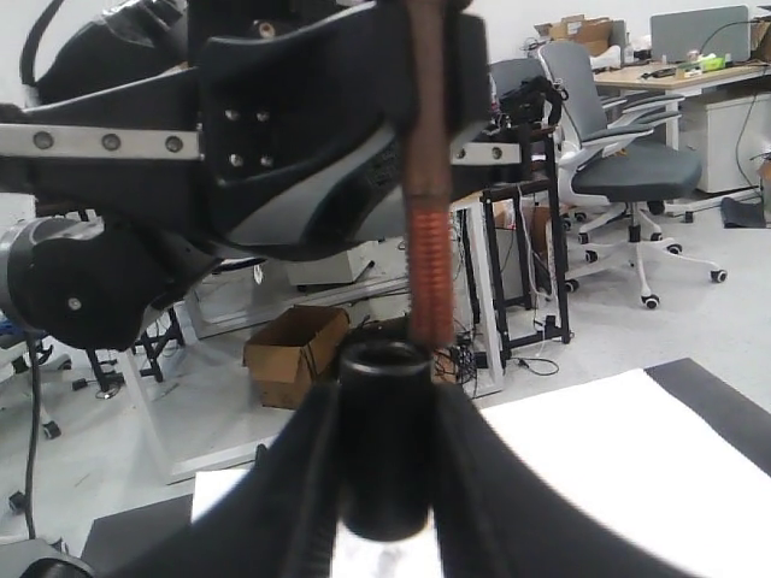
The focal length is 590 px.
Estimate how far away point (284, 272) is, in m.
3.515
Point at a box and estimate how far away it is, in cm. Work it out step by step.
Position in the image: (293, 352)
Endpoints: (260, 391), (324, 307)
Apparent size = sqrt((324 - 260)**2 + (391 - 307)**2) = 106 px
Actual size ~ 41.5 cm
Distance = focal length * actual size / apparent size = 590 * 41.5 / 106 = 231.0 cm
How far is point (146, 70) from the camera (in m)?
0.252
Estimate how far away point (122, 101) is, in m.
0.161
